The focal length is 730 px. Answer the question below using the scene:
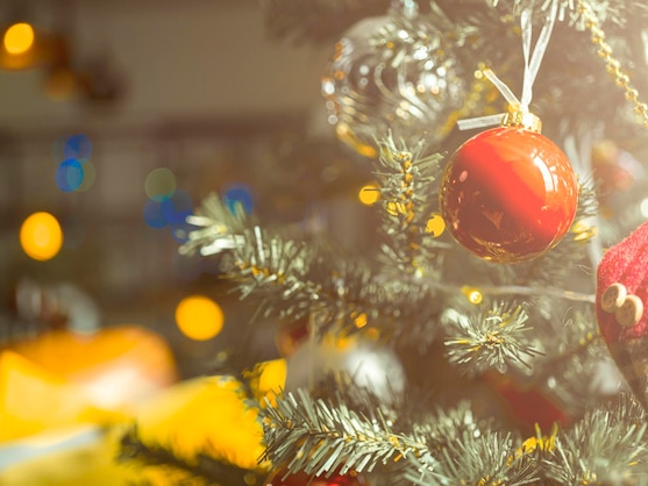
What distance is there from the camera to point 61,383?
1295mm

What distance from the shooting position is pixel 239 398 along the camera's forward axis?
1.95 feet

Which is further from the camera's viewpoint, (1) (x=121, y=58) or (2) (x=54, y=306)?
(1) (x=121, y=58)

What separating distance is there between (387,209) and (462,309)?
158 millimetres

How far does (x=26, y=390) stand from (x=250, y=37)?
444 centimetres

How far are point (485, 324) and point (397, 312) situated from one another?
19 cm

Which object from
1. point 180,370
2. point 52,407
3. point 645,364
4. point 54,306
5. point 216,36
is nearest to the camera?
point 645,364

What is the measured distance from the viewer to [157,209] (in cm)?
555

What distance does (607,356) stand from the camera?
1.87 ft

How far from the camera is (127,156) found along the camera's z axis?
18.5ft

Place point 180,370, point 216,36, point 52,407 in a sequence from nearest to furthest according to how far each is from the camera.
point 52,407 → point 180,370 → point 216,36

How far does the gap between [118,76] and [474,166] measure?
4.85 meters

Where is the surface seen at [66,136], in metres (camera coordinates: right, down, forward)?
(-1.98, -0.82, 5.63)

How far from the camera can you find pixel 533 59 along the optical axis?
45 centimetres

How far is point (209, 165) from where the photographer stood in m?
3.67

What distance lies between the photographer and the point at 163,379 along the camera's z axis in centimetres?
175

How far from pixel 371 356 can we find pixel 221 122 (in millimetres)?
4789

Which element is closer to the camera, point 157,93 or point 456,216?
point 456,216

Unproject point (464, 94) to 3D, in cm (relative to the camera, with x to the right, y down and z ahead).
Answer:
(11, -12, 59)

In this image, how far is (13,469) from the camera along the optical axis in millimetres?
1002

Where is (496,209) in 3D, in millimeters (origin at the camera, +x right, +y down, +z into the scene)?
(95, -18, 404)

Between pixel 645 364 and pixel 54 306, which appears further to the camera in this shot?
pixel 54 306

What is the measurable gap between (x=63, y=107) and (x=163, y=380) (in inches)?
172
